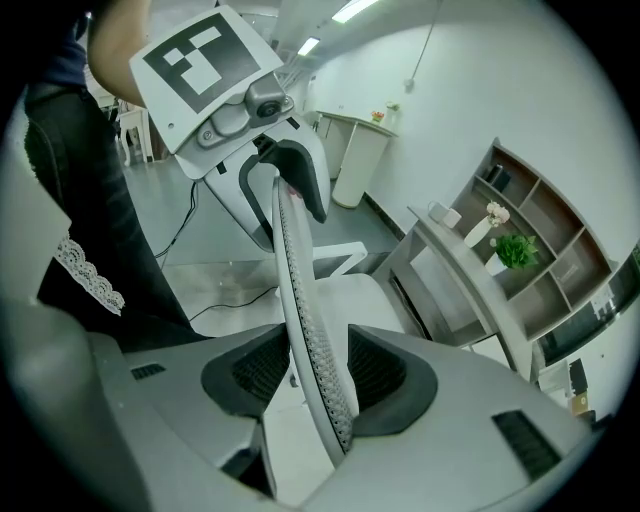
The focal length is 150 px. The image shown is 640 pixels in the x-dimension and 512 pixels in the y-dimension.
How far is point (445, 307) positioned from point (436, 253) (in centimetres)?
50.9

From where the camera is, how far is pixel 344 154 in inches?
63.42

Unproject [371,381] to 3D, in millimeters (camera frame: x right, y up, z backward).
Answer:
(26, -65, -61)

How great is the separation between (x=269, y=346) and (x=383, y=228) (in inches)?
55.45

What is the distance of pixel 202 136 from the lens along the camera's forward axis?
0.253 ft

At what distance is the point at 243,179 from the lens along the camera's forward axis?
0.110 meters

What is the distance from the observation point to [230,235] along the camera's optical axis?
31.52 inches

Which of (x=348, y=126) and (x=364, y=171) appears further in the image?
(x=348, y=126)

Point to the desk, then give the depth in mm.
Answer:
(459, 269), 497 mm

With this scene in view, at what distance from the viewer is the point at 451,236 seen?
2.073ft

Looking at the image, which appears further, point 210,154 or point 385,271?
point 385,271

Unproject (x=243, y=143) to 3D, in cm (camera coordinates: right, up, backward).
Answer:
(-6.2, 8.9, -9.8)

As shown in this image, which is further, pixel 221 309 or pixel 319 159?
pixel 221 309

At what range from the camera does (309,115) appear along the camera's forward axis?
6.346ft

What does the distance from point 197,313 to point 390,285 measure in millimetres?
1446

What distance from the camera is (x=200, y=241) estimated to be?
0.719 meters

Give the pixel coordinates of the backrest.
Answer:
(299, 291)

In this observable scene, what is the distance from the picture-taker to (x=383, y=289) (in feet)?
3.968

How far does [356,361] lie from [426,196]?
4.237 feet
